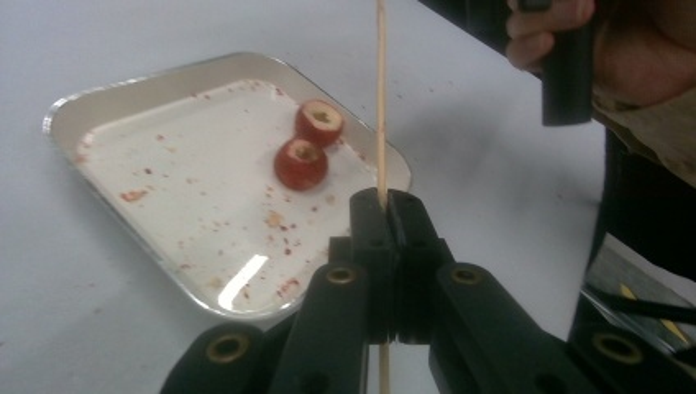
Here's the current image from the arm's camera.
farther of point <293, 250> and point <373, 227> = point <293, 250>
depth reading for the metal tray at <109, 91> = 0.184 metres
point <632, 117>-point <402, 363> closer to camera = point <402, 363>
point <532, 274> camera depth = 0.230 metres
